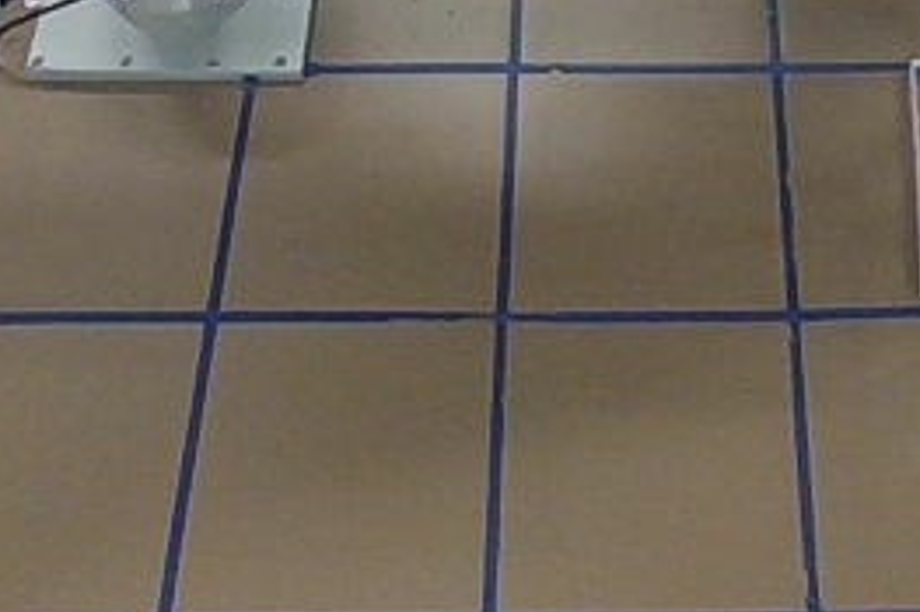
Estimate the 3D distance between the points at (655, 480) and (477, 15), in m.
0.46
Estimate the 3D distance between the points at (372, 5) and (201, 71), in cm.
16.7
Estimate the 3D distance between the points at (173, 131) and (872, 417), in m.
0.65
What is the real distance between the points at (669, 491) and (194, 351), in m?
0.40
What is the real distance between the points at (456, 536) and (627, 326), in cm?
21.1
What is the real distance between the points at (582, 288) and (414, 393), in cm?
16.0
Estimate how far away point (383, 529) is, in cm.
97.8
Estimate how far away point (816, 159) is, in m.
1.14
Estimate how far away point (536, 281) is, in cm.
107.7
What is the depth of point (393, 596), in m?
0.95
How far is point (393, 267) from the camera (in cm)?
108.4
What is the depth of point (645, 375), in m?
1.03
